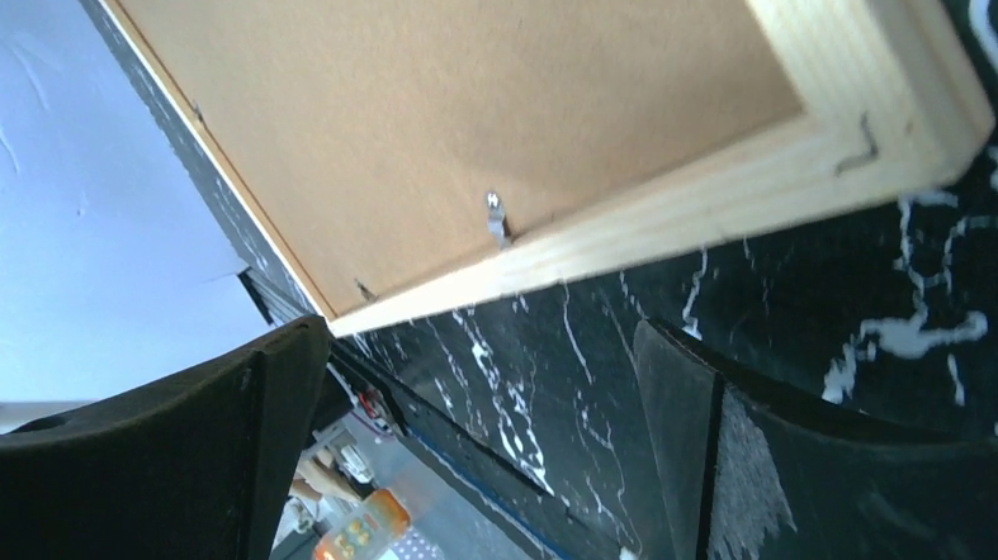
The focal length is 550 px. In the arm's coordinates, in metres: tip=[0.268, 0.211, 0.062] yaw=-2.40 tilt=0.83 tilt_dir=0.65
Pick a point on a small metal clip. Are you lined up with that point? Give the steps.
Small metal clip: pixel (496, 214)
Going straight down, the gripper lands at: (550, 273)
Offset right in the picture ≈ -0.036 m
Offset up in the picture ≈ -0.007 m (as if seen from straight overhead; perspective puts the point's pixel above the landing spot)
Picture right, in the arm's axes = (cos(yaw), sin(yaw)) = (cos(-2.40), sin(-2.40)) = (-0.737, -0.675)
Picture up, in the arm's axes = (-sin(yaw), cos(yaw)) = (0.675, -0.737)
Move = offset right · picture right + offset up · picture up = -0.036 · (-0.737, -0.675) + (-0.007) · (0.675, -0.737) = (0.022, 0.029) m
Goal = tip + move = (0.268, 0.211) + (0.022, 0.029) = (0.290, 0.240) m
Length of the move = √(0.022² + 0.029²) = 0.036 m
Lined up (within 0.02 m)? 0.036 ≥ 0.02, so no
